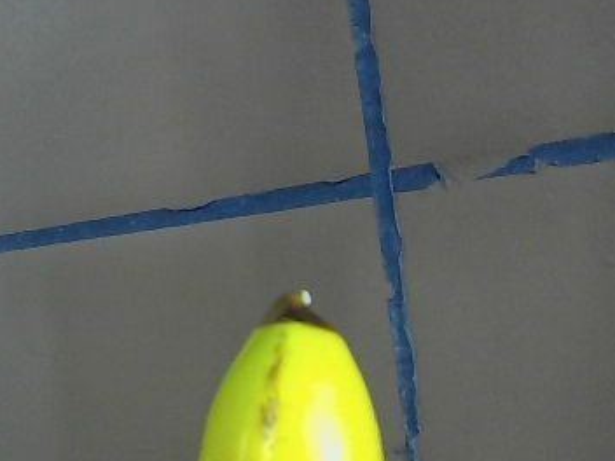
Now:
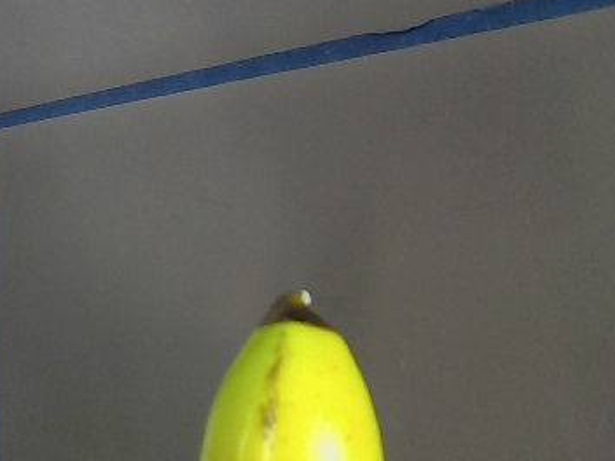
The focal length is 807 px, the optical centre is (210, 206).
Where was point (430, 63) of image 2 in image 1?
[214, 239]
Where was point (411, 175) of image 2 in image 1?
[202, 339]
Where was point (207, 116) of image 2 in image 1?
[35, 274]
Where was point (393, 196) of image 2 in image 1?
[189, 357]
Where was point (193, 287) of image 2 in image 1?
[26, 435]
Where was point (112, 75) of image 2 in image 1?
out of view
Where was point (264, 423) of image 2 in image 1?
moved
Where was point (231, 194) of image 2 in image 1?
[56, 349]
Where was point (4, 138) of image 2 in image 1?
out of view
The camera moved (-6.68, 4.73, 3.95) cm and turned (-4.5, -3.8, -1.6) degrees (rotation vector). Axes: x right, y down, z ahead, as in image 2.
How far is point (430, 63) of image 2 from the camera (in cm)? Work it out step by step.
Same point in image 1: (214, 239)
Lens distortion: small
Corrected for the turn = (214, 239) rotated by (4.5, 3.8, 1.6) degrees = (268, 176)
Disparity in x = 268 - 430 = -162 px
Pixels from centre = 268 - 210 = 58 px
Depth = (focal length · move right - pixels from centre · move ahead) / disparity = (807 · (-6.68) - 58 · 3.95) / (-162) = (-5390.76 - 229.1) / (-162) = -5619.86 / (-162) = 34.7 cm
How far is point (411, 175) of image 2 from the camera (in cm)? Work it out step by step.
Same point in image 1: (202, 339)
Lens distortion: small
Corrected for the turn = (202, 339) rotated by (4.5, 3.8, 1.6) degrees = (253, 275)
Disparity in x = 253 - 411 = -158 px
Pixels from centre = 253 - 210 = 43 px
Depth = (focal length · move right - pixels from centre · move ahead) / disparity = (807 · (-6.68) - 43 · 3.95) / (-158) = (-5390.76 - 169.85) / (-158) = -5560.61 / (-158) = 35.2 cm
